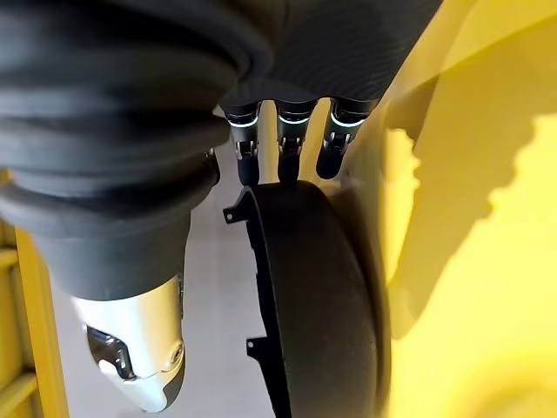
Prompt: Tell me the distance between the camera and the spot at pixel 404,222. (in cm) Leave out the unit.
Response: 11.7

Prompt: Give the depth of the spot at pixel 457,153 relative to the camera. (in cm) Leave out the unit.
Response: 10.0

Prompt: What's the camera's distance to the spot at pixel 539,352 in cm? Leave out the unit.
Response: 8.8

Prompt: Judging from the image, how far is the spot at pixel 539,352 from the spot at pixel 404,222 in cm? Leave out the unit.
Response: 5.9

